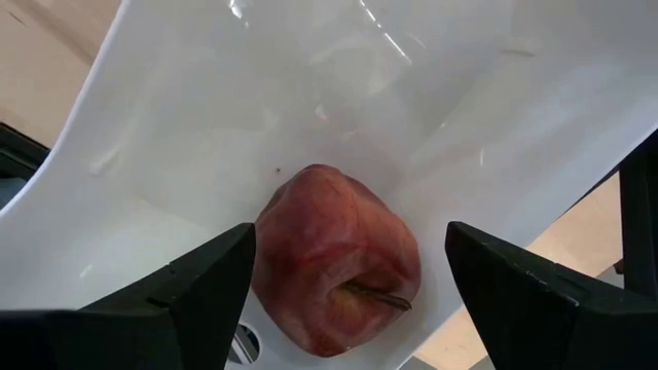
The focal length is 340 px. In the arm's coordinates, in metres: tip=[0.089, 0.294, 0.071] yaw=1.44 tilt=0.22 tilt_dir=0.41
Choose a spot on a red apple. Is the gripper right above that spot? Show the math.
Red apple: pixel (334, 262)
Where the gripper would land: (358, 233)
Error right in the picture ~ -0.009 m
Error up in the picture ~ -0.006 m
Picture right, in the arm's axes = (cos(yaw), sin(yaw)) = (cos(1.44), sin(1.44)) = (0.130, 0.991)
Picture up, in the arm's axes = (-sin(yaw), cos(yaw)) = (-0.991, 0.130)
Move = error right * picture right + error up * picture up = -0.009 * (0.130, 0.991) + (-0.006) * (-0.991, 0.130) = (0.005, -0.010) m
New position = tip + move = (0.089, 0.294) + (0.005, -0.010) = (0.094, 0.284) m
Distance to move = sqrt(0.005**2 + (-0.010)**2) = 0.011 m
Lined up (within 0.02 m)? 0.011 < 0.02, so yes
